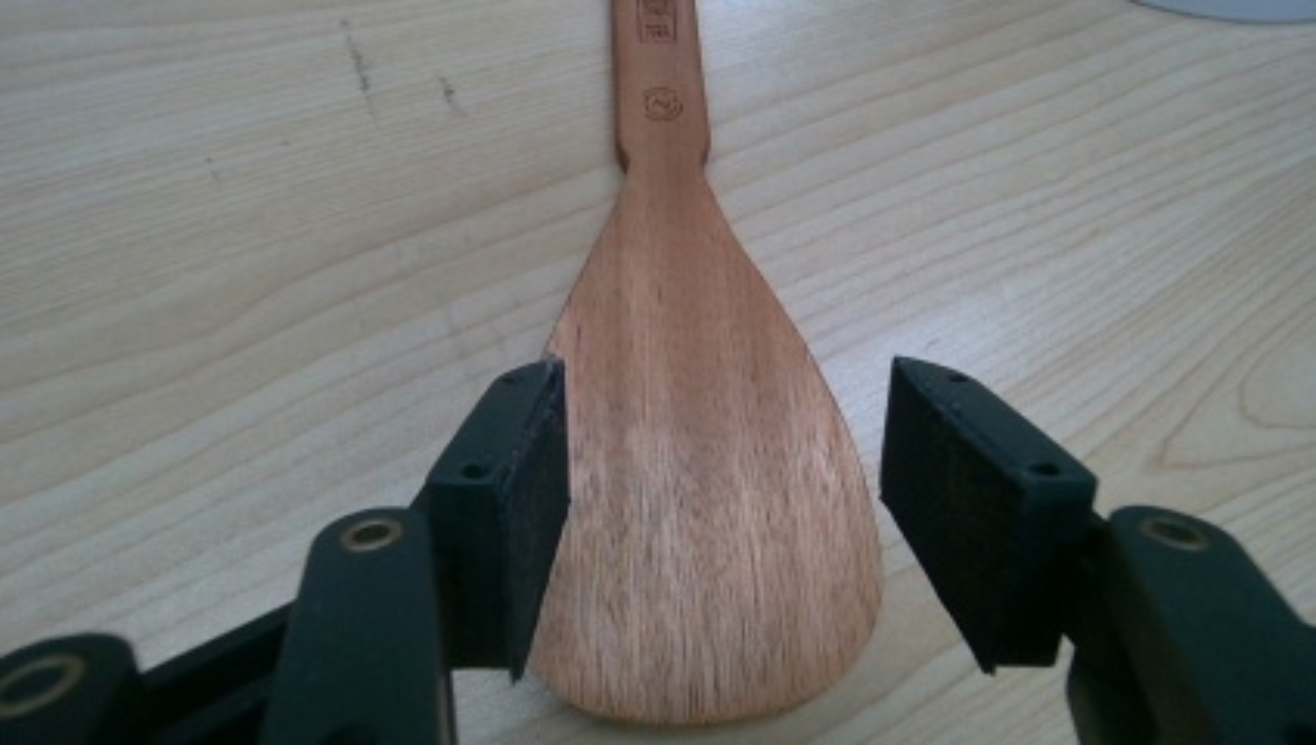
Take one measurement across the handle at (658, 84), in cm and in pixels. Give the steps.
True span ≈ 2.4 cm
Edges: (615, 86), (702, 83)
Span in the image = sqrt((702 - 615)^2 + (86 - 83)^2) = 87 px
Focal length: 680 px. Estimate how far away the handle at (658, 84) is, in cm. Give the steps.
Distance = focal length * true span / span in the image = 680 * 2.4 / 87 = 18.8 cm
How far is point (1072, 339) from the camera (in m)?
0.168
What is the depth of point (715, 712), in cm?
12.1
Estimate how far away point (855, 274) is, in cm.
17.2
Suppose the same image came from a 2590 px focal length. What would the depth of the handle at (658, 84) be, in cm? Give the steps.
Distance = focal length * true span / span in the image = 2590 * 2.4 / 87 = 71.4 cm
